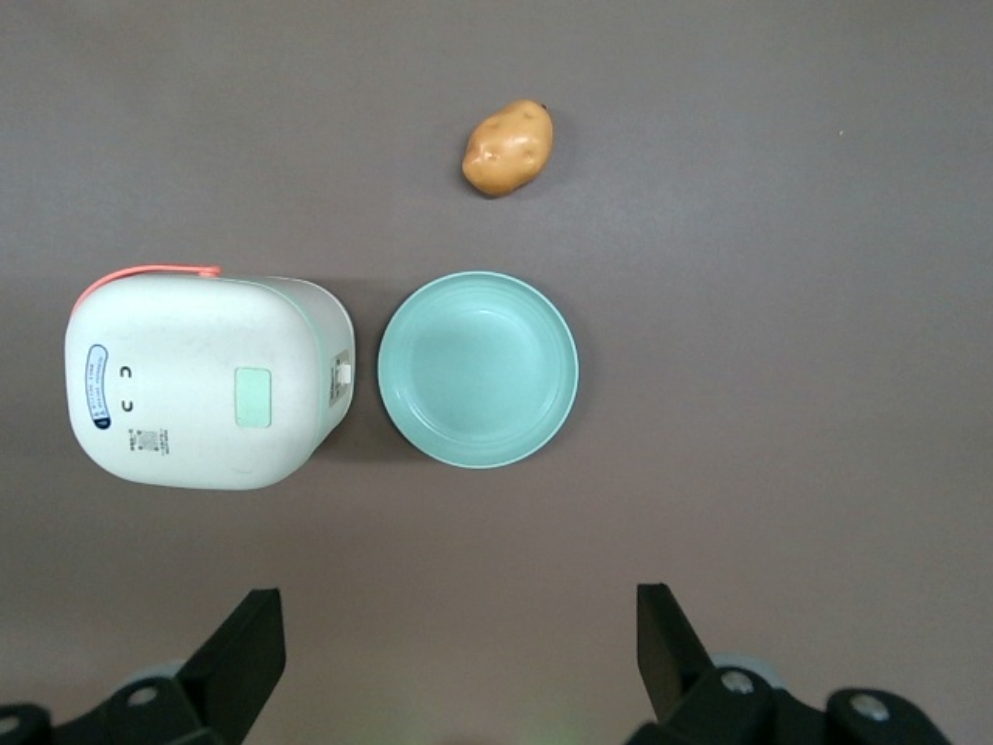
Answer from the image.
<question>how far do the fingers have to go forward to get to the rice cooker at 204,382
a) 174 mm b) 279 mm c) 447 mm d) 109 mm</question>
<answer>b</answer>
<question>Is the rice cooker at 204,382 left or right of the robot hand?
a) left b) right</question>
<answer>a</answer>
